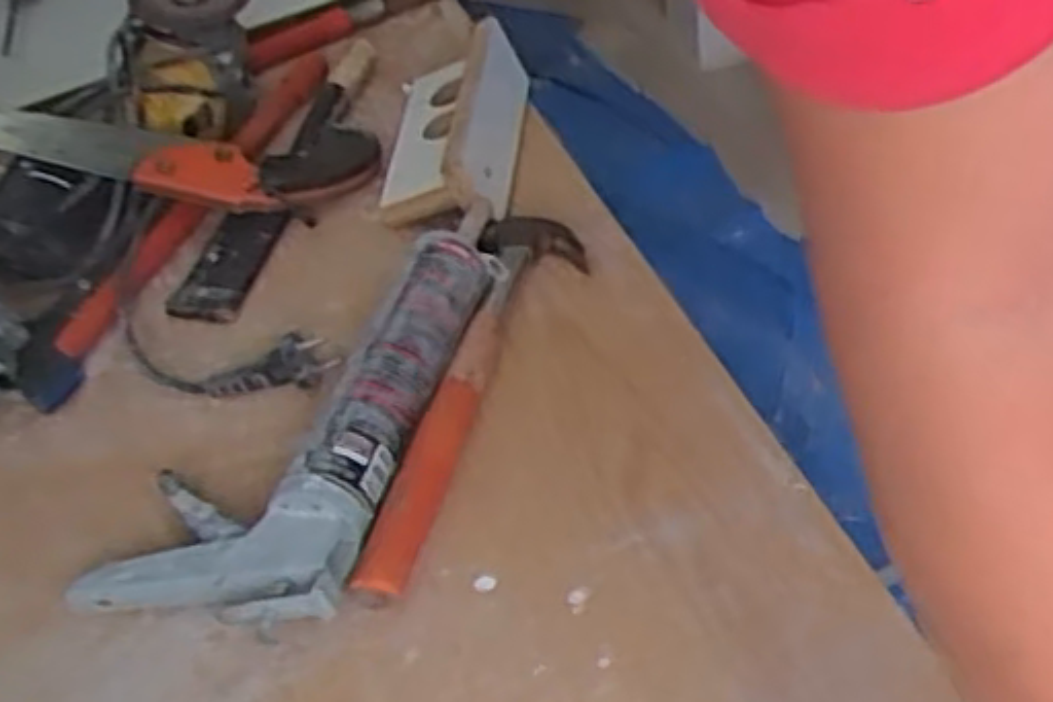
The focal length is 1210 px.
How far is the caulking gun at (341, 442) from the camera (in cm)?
72.8
